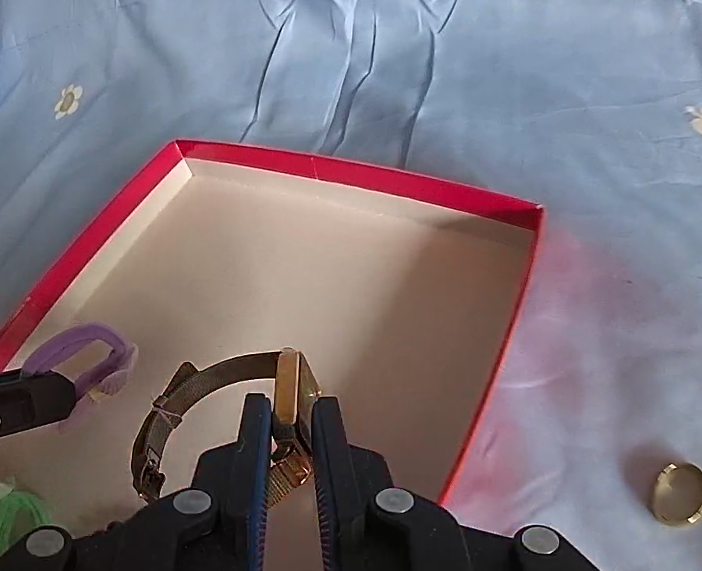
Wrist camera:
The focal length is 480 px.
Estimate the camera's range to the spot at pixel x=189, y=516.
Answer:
73 millimeters.
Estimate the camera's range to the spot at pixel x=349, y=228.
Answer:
230 millimeters.
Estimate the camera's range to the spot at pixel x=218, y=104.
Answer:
360 millimeters.
